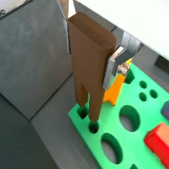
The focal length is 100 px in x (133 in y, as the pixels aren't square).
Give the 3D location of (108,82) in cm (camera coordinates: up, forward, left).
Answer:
(0.2, 12.8, -3.2)

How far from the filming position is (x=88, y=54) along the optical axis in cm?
12.6

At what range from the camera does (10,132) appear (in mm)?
211

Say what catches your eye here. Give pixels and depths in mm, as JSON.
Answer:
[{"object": "board", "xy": [125, 146], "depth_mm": 228}]

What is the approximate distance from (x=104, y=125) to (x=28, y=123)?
217 mm

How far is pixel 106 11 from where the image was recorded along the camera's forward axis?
0.078 meters

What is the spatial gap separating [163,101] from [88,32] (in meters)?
0.267

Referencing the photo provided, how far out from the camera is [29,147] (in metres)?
0.229

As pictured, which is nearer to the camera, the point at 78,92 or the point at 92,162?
the point at 78,92

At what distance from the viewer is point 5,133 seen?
0.650 ft

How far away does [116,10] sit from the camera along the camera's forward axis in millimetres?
73

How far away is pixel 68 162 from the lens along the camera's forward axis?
0.867ft

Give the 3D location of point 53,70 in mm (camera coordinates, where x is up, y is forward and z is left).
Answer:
(37, 345, 98)

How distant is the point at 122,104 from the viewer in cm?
27.2

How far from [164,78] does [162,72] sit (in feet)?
0.057

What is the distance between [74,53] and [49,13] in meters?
0.245

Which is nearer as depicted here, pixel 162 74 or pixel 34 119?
pixel 34 119

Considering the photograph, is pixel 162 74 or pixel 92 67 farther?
pixel 162 74
